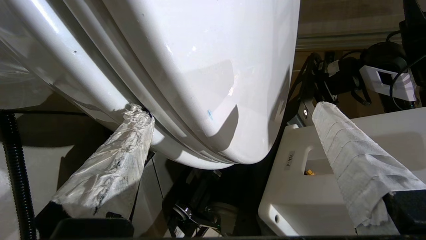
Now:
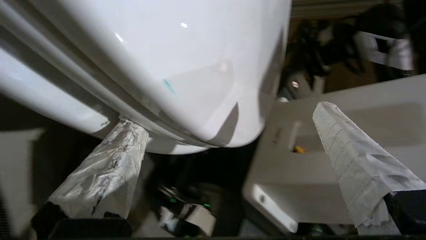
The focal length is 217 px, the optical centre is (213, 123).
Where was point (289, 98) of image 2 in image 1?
[300, 125]
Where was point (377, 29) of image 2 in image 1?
[381, 63]
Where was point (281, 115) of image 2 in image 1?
[293, 140]
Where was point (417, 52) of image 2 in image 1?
[419, 85]
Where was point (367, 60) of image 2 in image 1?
[373, 91]
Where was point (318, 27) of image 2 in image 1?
[326, 60]
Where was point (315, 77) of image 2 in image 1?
hidden
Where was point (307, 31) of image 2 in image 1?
[316, 63]
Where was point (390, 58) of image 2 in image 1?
[394, 90]
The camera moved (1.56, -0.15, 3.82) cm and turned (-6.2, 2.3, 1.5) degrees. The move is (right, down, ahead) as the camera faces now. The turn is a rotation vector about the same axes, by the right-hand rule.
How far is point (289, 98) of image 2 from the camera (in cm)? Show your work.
Same point in image 1: (300, 125)
Lens distortion: small
Corrected for the turn = (300, 125) rotated by (6.2, -2.3, -1.5) degrees = (290, 99)
Shift in x = 290 - 289 = 1 px, too small to triangulate
Estimated depth ~ 42.0 cm
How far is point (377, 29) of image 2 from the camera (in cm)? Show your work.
Same point in image 1: (381, 63)
Lens distortion: small
Corrected for the turn = (381, 63) rotated by (6.2, -2.3, -1.5) degrees = (371, 35)
Shift in x = 371 - 377 = -6 px, too small to triangulate
Estimated depth ~ 44.5 cm
